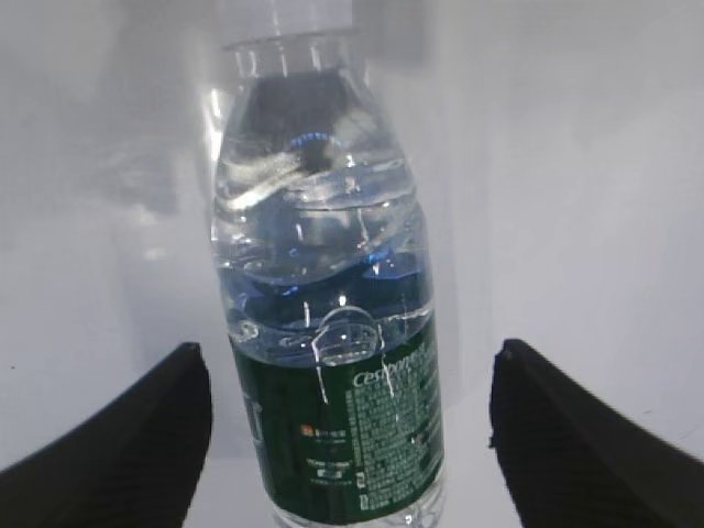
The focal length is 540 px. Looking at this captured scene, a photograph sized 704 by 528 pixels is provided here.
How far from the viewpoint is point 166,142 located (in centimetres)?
16.4

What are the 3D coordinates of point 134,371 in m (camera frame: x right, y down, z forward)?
(-0.077, 0.045, 0.191)

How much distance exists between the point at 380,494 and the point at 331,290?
0.207 ft

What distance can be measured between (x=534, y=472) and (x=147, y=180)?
0.437ft

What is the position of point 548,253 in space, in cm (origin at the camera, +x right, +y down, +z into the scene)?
(7.2, 0.4, 20.2)

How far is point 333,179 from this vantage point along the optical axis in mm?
130

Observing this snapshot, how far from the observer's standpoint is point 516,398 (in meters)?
0.104

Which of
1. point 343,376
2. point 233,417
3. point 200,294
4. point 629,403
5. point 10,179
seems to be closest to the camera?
point 343,376

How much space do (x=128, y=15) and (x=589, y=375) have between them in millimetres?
214

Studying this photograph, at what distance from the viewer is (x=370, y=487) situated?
151mm

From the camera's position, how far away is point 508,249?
0.199 meters

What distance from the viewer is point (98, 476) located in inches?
2.75

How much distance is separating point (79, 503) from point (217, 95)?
123 millimetres

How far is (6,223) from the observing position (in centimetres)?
16.5

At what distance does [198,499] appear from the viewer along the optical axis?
0.217 metres

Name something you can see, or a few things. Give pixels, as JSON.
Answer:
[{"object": "water bottle", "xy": [331, 331]}]

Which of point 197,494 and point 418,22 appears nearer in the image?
point 418,22

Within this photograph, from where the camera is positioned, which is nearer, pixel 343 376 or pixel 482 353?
pixel 343 376
